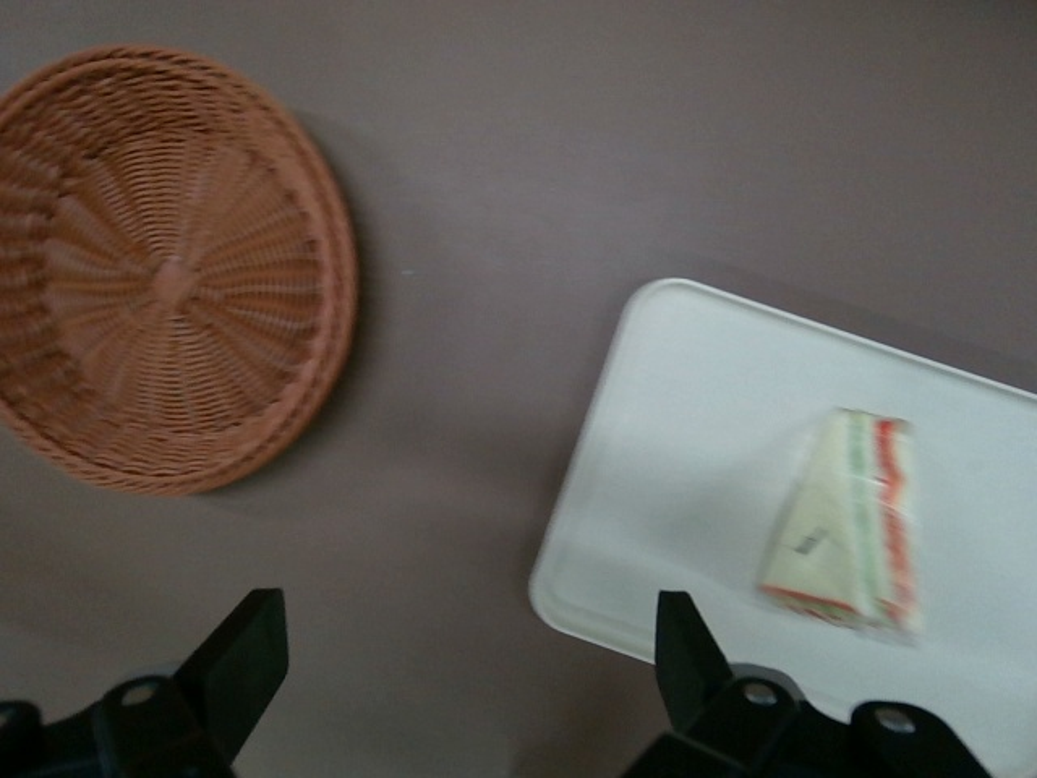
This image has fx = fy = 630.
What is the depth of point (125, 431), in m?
0.462
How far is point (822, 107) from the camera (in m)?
0.406
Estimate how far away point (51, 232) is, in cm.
46.0
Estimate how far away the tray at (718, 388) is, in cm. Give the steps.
Real size ≈ 23.9 cm
Edge pixels: (784, 670), (891, 348)
Size in the image = √((891 - 784)² + (670 - 348)²) = 339 px
Depth = focal length · real size / size in the image = 630 · 23.9 / 339 = 44.4 cm
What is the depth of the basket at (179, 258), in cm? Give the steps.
Real size ≈ 28.5 cm
Edge pixels: (178, 52), (178, 493)
Size in the image = 493 - 52 = 441 px
Depth = focal length · real size / size in the image = 630 · 28.5 / 441 = 40.7 cm
